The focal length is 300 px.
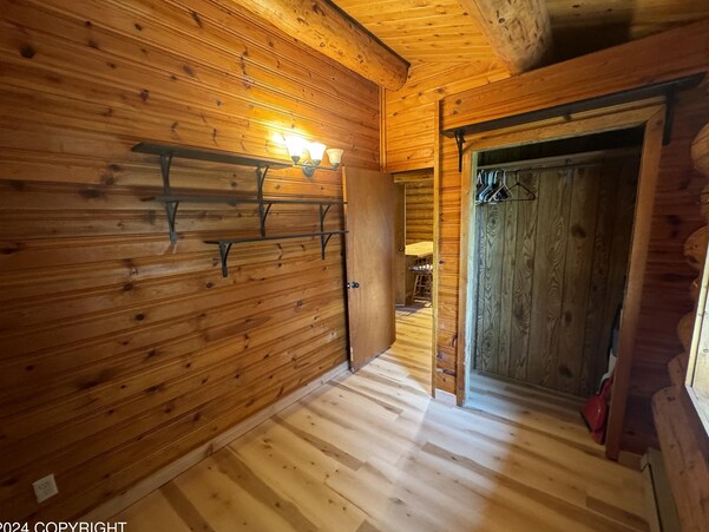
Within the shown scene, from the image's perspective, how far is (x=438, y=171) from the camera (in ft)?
7.60

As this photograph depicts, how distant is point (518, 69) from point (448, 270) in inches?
55.1

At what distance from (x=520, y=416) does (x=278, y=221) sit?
243 cm

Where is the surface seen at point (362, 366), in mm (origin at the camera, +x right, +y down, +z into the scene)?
(92, 1086, 3174)

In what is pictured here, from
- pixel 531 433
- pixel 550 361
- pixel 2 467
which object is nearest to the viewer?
pixel 2 467

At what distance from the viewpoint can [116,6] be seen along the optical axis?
1537mm

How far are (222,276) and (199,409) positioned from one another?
0.90 m

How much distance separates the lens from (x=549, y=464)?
1.81 m

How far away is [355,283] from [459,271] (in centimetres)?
108

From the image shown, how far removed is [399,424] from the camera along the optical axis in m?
2.26

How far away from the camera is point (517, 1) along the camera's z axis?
4.50 ft

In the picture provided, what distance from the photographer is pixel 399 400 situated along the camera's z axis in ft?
8.39

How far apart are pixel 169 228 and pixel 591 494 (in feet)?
9.29

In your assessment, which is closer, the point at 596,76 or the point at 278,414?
the point at 596,76

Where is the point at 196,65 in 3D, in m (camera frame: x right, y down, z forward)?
(-0.96, -1.22, 1.84)

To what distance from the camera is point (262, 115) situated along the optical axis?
7.18ft

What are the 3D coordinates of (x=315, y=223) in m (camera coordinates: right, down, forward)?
(-0.35, -0.38, 2.68)

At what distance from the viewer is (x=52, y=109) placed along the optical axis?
1391 millimetres

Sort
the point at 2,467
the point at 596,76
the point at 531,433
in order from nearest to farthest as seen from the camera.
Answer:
1. the point at 2,467
2. the point at 596,76
3. the point at 531,433

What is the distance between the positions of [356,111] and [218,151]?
1.57 meters

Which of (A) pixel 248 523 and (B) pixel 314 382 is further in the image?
(B) pixel 314 382

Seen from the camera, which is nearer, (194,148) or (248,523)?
(248,523)

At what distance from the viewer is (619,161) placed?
6.84 ft
